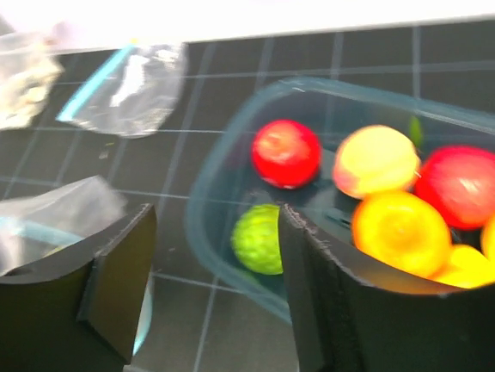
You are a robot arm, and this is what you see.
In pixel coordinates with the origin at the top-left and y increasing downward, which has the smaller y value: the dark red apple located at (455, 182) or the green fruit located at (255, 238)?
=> the dark red apple
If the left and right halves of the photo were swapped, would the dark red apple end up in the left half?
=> yes
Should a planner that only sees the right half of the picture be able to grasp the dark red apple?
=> yes
